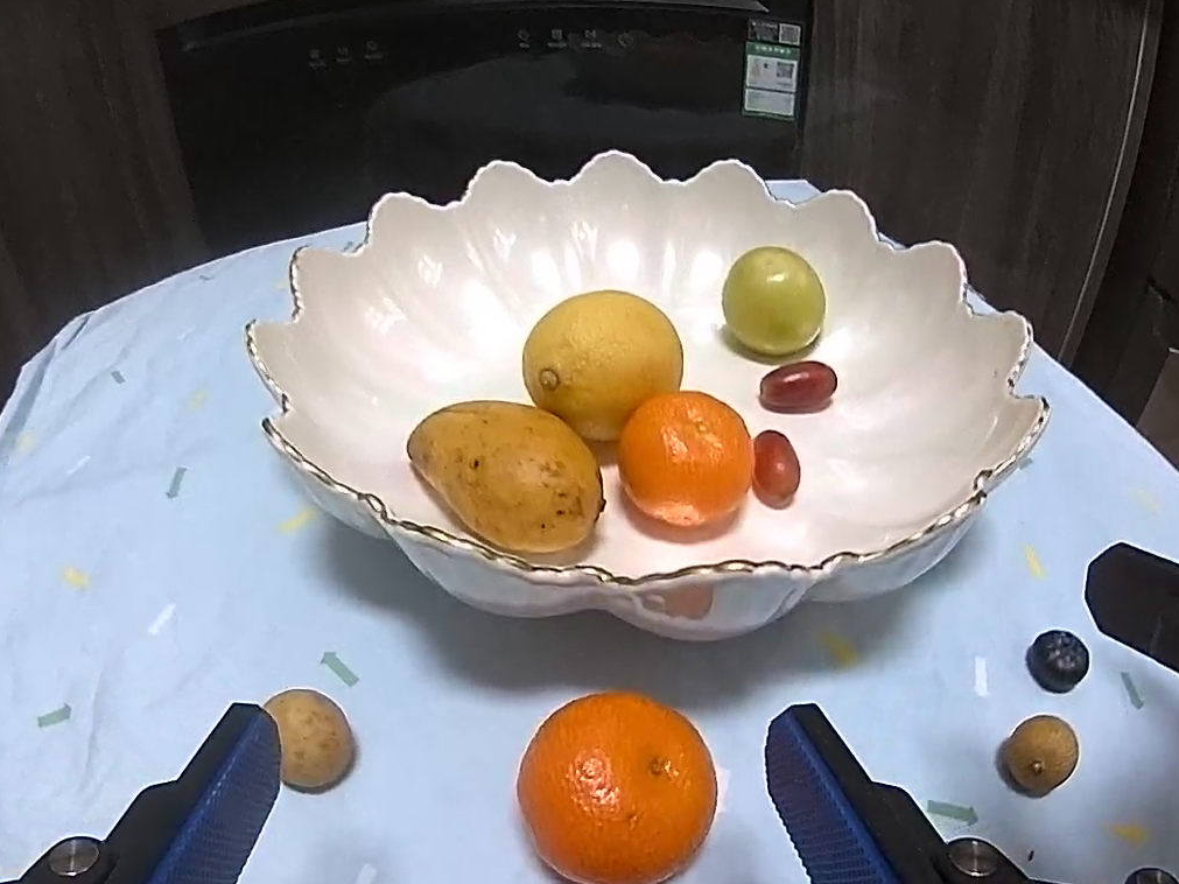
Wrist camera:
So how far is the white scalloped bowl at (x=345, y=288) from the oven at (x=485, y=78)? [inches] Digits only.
14.5

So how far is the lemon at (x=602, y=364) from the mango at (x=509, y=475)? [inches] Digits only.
2.0

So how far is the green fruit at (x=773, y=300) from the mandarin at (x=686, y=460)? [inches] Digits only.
4.6

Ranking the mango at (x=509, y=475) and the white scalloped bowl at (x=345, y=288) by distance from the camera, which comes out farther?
white scalloped bowl

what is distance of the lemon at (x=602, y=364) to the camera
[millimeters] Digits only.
226

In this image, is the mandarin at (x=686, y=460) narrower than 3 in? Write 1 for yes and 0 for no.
1

